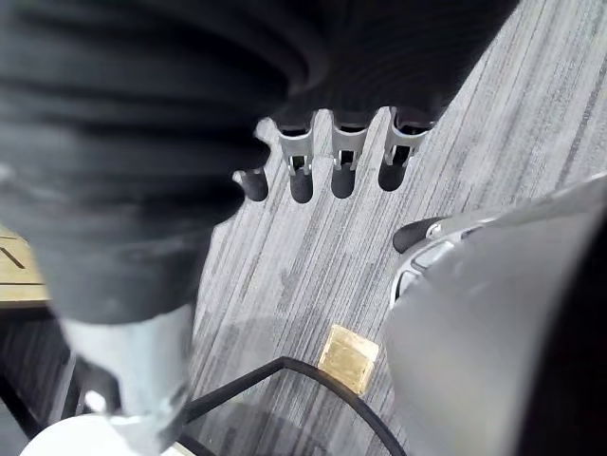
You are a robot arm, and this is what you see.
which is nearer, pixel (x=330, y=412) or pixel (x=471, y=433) pixel (x=471, y=433)
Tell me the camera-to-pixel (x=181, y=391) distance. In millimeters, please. about 78 millimeters
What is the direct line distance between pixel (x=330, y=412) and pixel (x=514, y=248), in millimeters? about 594 millimeters
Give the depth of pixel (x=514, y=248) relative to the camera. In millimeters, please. about 163 millimeters
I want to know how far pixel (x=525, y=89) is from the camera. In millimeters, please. about 529 millimeters
